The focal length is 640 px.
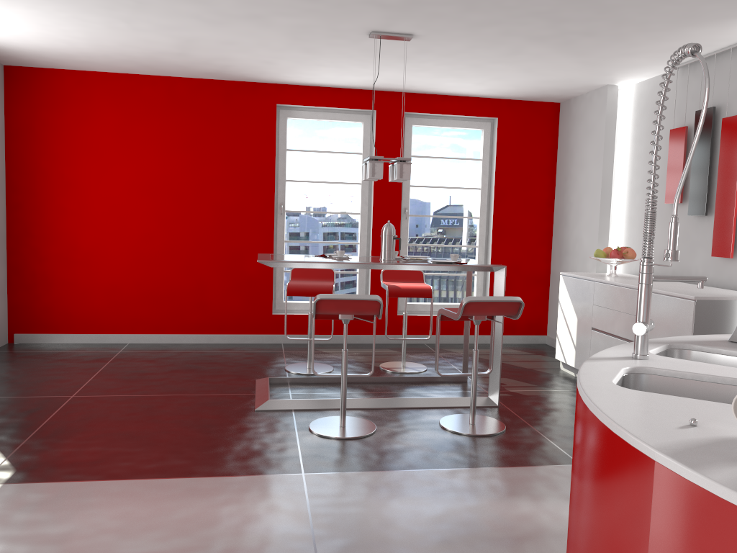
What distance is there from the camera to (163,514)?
2.73 metres

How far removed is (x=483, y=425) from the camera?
13.2ft

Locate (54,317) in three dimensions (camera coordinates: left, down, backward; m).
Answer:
(3.03, 0.39, -6.16)

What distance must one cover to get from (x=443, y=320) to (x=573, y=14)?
6.82 ft

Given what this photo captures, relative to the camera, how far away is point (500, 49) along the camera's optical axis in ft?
15.8

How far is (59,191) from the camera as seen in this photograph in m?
6.07

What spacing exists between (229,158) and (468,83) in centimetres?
242

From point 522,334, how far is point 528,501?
4.12 m

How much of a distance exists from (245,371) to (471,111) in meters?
3.54

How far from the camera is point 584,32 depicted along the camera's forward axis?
14.2 feet

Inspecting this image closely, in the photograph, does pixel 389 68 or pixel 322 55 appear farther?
pixel 389 68

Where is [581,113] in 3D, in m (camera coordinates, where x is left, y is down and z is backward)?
(-2.12, -1.62, -6.34)

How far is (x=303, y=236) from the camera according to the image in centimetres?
660

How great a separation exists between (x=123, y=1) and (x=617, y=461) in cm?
399

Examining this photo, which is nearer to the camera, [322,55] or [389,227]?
[389,227]

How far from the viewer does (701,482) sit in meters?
1.05

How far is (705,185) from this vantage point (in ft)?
15.6

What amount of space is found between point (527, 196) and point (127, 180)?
161 inches

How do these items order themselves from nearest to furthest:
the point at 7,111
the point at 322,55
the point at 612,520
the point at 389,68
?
1. the point at 612,520
2. the point at 322,55
3. the point at 389,68
4. the point at 7,111

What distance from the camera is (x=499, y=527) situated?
271 cm

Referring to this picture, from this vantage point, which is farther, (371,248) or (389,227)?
(371,248)

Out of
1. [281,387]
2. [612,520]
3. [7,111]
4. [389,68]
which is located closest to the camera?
[612,520]

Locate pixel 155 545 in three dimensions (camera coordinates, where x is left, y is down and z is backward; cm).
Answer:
(82, 104, -247)
